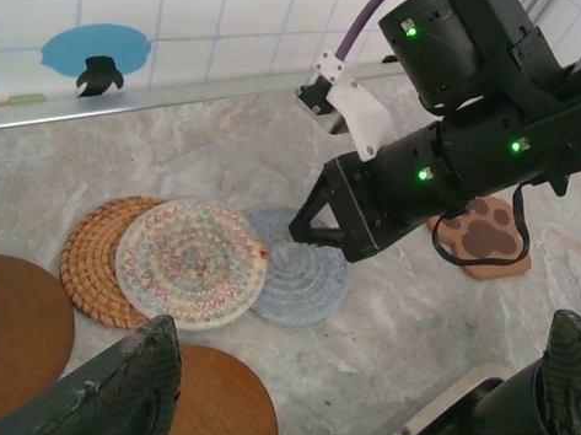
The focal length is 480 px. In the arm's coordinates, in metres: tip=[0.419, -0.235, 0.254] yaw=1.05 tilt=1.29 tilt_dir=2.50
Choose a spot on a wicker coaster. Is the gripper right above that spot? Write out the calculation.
Wicker coaster: at (89, 258)
Going straight down, the gripper lands: below the picture
Offset right in the picture ≈ -0.107 m
Offset up in the picture ≈ 0.147 m
Picture right, in the arm's axes = (cos(yaw), sin(yaw)) = (cos(1.05), sin(1.05)) = (0.498, 0.867)
Picture up, in the arm's axes = (-sin(yaw), cos(yaw)) = (-0.867, 0.498)
Move = offset right × picture right + offset up × picture up = -0.107 × (0.498, 0.867) + 0.147 × (-0.867, 0.498) = (-0.181, -0.020) m
New position = tip + move = (0.419, -0.235) + (-0.181, -0.020) = (0.238, -0.255) m
Distance to move = √((-0.181)² + (-0.020)²) = 0.182 m
Lined up (within 0.02 m)? 0.182 ≥ 0.02, so no
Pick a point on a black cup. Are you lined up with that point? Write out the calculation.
Black cup: at (536, 417)
Going straight down, the gripper lands: below the picture
Offset right in the picture ≈ 0.163 m
Offset up in the picture ≈ 0.049 m
Picture right, in the arm's axes = (cos(yaw), sin(yaw)) = (cos(1.05), sin(1.05)) = (0.498, 0.867)
Picture up, in the arm's axes = (-sin(yaw), cos(yaw)) = (-0.867, 0.498)
Move = offset right × picture right + offset up × picture up = 0.163 × (0.498, 0.867) + 0.049 × (-0.867, 0.498) = (0.039, 0.166) m
New position = tip + move = (0.419, -0.235) + (0.039, 0.166) = (0.458, -0.069) m
Distance to move = √(0.039² + 0.166²) = 0.171 m
Lined up (within 0.02 m)? 0.171 ≥ 0.02, so no
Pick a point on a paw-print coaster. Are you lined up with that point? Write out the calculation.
Paw-print coaster: at (487, 232)
Going straight down, the gripper lands: below the picture
Offset right in the picture ≈ 0.230 m
Offset up in the picture ≈ 0.260 m
Picture right, in the arm's axes = (cos(yaw), sin(yaw)) = (cos(1.05), sin(1.05)) = (0.498, 0.867)
Picture up, in the arm's axes = (-sin(yaw), cos(yaw)) = (-0.867, 0.498)
Move = offset right × picture right + offset up × picture up = 0.230 × (0.498, 0.867) + 0.260 × (-0.867, 0.498) = (-0.111, 0.329) m
New position = tip + move = (0.419, -0.235) + (-0.111, 0.329) = (0.308, 0.094) m
Distance to move = √((-0.111)² + 0.329²) = 0.347 m
Lined up (within 0.02 m)? 0.347 ≥ 0.02, so no
